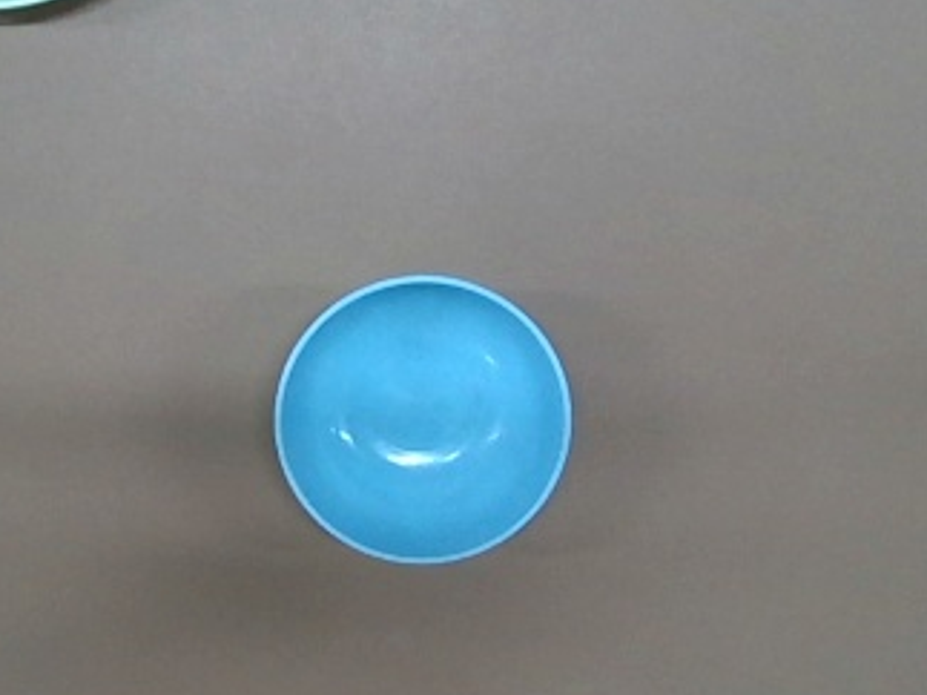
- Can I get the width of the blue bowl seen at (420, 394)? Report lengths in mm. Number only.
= 140
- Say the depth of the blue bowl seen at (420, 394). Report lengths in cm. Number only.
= 55.3
